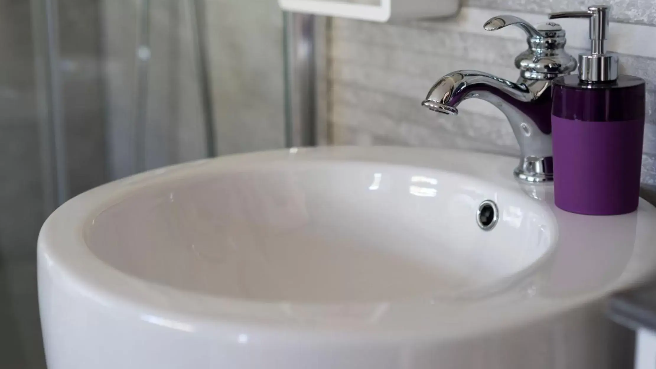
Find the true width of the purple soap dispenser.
I'd estimate 77 mm.
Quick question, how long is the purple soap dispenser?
Best guess, 175 mm.
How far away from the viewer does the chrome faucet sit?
1117 mm from the camera.
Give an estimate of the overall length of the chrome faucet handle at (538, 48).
That's around 85 mm.
